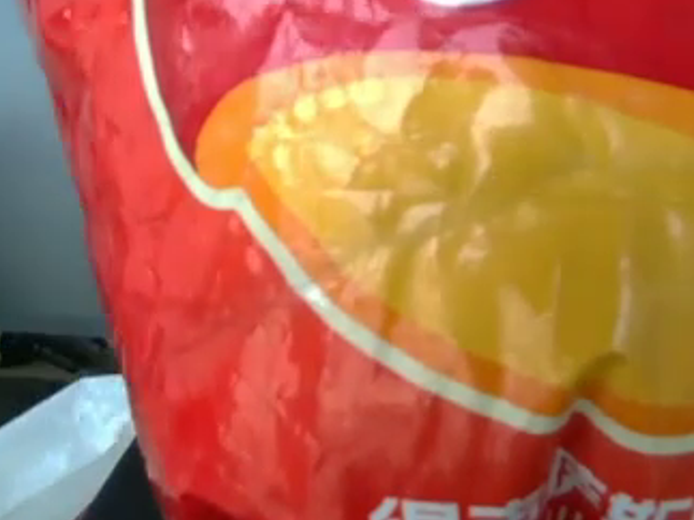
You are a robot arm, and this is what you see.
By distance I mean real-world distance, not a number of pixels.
<question>How far apart, point to point, are the spot at [357, 510] and the spot at [203, 325]? Roughly is fine.</question>
<answer>Roughly 2 cm.</answer>
<question>How far is the spot at [428, 336] from me, looking through this camera? Roughly is fine.</question>
<answer>Roughly 5 cm.</answer>
<question>Give me the depth of the spot at [203, 325]. Roughly is fine.</question>
<answer>Roughly 6 cm.</answer>
<question>Determine whether the spot at [357, 510] is positioned farther from the camera than the spot at [29, 170]. (Y/N)</question>
<answer>N.</answer>
<question>Does the spot at [54, 218] lie beyond 24 cm of the camera? (Y/N)</question>
<answer>Y.</answer>
<question>Relative to the camera, is the spot at [48, 353] farther off than the spot at [119, 422]? (Y/N)</question>
<answer>Y.</answer>
